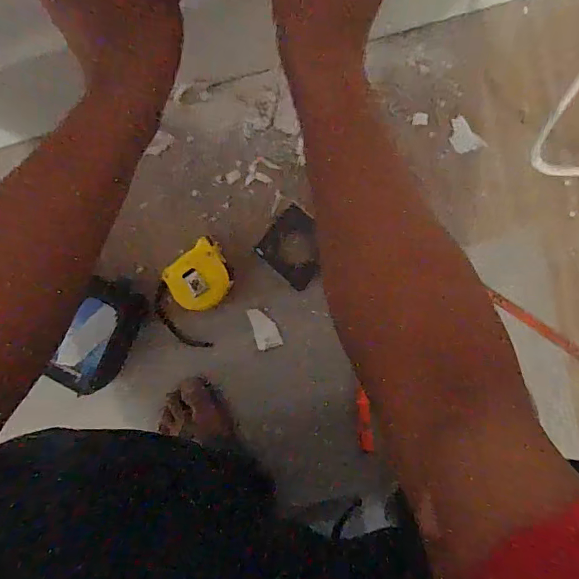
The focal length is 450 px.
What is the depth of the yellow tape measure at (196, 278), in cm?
58.4
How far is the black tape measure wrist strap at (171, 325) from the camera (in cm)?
60.2
